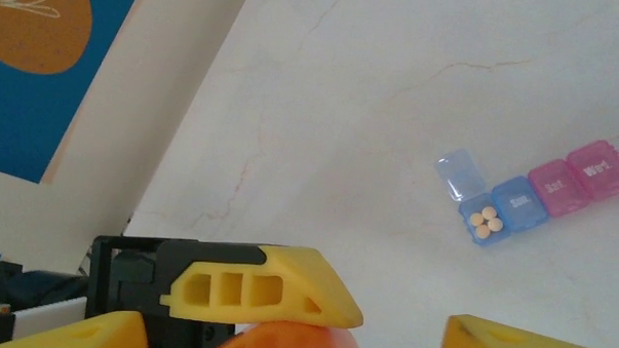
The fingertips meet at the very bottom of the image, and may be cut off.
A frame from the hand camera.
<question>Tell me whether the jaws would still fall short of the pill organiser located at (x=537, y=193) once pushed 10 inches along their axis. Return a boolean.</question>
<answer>False</answer>
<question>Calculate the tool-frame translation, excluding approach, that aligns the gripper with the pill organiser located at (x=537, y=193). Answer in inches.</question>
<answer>Right 7.3 inches, then down 2.7 inches</answer>
